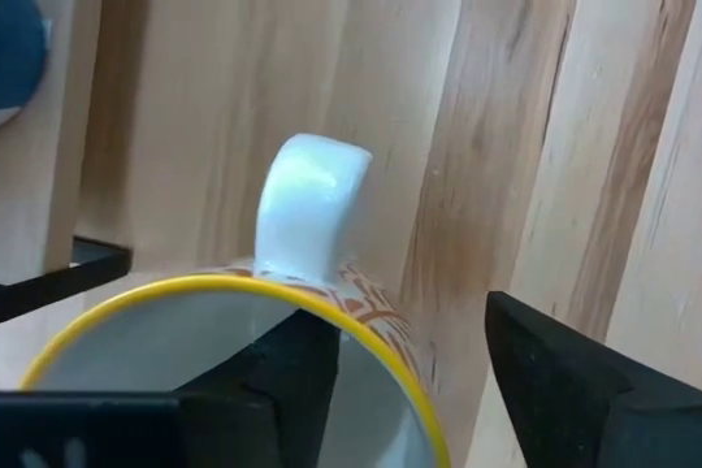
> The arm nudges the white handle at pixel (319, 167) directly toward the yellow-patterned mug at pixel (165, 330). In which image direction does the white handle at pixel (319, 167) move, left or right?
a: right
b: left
b
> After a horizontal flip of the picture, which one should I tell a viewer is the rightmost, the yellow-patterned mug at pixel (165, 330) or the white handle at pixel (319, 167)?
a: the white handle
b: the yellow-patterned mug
b
